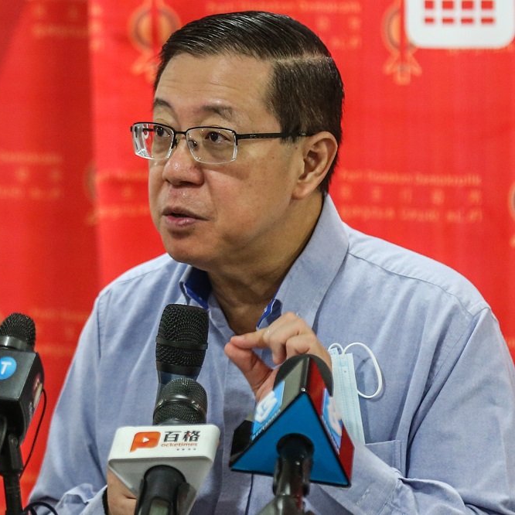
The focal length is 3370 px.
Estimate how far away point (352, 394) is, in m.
3.39
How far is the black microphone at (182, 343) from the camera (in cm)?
322.2
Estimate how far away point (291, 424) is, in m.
3.08
